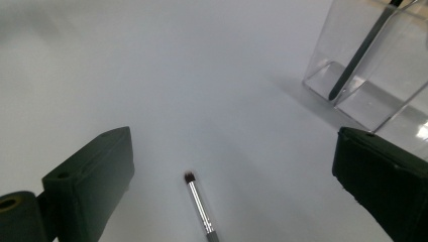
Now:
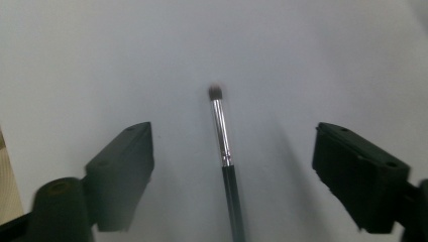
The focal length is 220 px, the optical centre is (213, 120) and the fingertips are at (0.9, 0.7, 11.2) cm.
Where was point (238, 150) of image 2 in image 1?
[217, 218]
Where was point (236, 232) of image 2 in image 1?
out of view
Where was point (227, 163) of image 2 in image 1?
[210, 230]
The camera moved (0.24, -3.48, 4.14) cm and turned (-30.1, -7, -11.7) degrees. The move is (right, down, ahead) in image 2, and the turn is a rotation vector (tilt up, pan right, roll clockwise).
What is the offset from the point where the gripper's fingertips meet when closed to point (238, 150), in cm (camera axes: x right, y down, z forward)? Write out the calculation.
Same point in image 1: (217, 218)
Lens distortion: small
With the camera's turn undone = (217, 218) rotated by (30.1, 7, 11.7) degrees = (236, 99)
Shift in y = 99 − 150 = -51 px
Pixels from centre = 99 − 120 = -21 px
Depth = (focal length × move down − pixels from centre × move ahead) ÷ shift = (220 × (-3.48) − (-21) × 4.14) ÷ (-51) = (-765.6 − (-86.94)) ÷ (-51) = -678.66 ÷ (-51) = 13.3 cm
Right of the camera = (x − centre x) × depth ÷ focal length = (238 − 213) × 13.3 ÷ 220 = 1.5 cm
Down from the camera = (y − centre y) × depth ÷ focal length = (150 − 120) × 13.3 ÷ 220 = 1.8 cm
Offset = (right, down, depth) − fingertips = (1.5, 1.8, 13.3) − (0.9, 0.7, 11.2) = (0.6, 1.1, 2.1) cm
Between the fingers? no
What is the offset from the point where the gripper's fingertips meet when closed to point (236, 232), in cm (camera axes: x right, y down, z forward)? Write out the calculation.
Same point in image 1: out of view, so can't triangulate
Depth by eye ≈ 13.1 cm
Right of the camera = (x − centre x) × depth ÷ focal length = (236 − 213) × 13.1 ÷ 220 = 1.4 cm
Down from the camera = (y − centre y) × depth ÷ focal length = (232 − 120) × 13.1 ÷ 220 = 6.7 cm
Offset = (right, down, depth) − fingertips = (1.4, 6.7, 13.1) − (0.9, 0.7, 11.2) = (0.5, 6.0, 1.9) cm
Between the fingers? no
